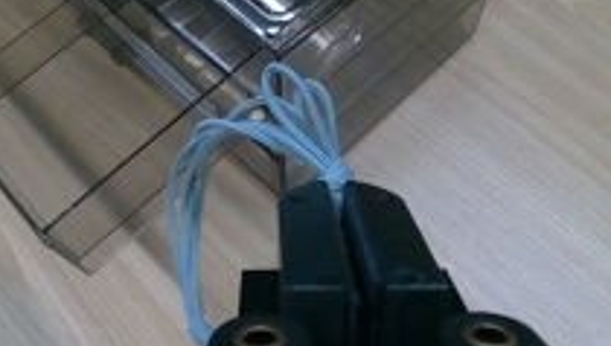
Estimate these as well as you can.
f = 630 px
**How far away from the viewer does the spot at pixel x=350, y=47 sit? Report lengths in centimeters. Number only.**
22.4

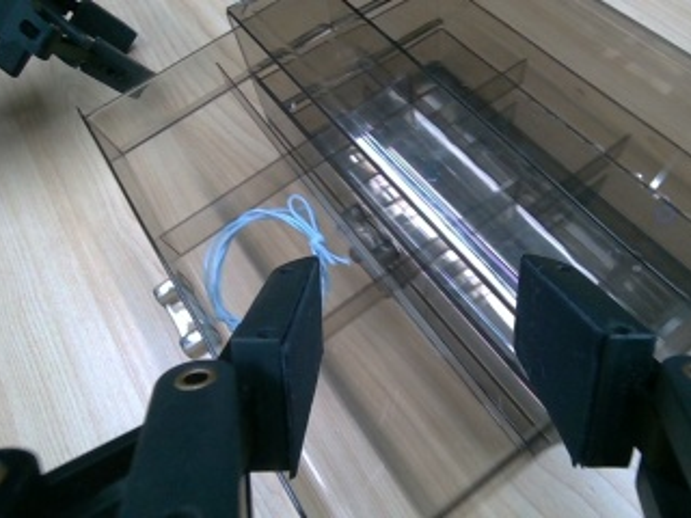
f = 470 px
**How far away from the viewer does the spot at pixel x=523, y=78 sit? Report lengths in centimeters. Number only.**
26.5

